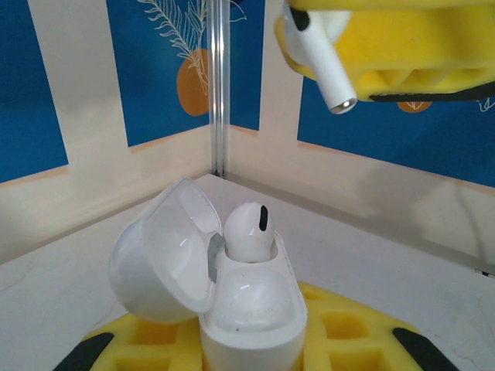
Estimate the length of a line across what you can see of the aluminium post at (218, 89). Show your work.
Real size ≈ 5.6 cm
Opposite edges: (208, 89), (230, 89)
Apparent size = 230 − 208 = 22 px
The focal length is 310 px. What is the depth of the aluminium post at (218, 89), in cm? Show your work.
Distance from the camera = focal length × real size / apparent size = 310 × 5.6 / 22 = 78.9 cm
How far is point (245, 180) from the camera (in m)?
0.872
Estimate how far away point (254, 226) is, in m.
0.079
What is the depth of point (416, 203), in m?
0.605
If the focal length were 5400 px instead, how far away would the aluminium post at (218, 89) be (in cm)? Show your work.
Distance from the camera = focal length × real size / apparent size = 5400 × 5.6 / 22 = 1374.5 cm
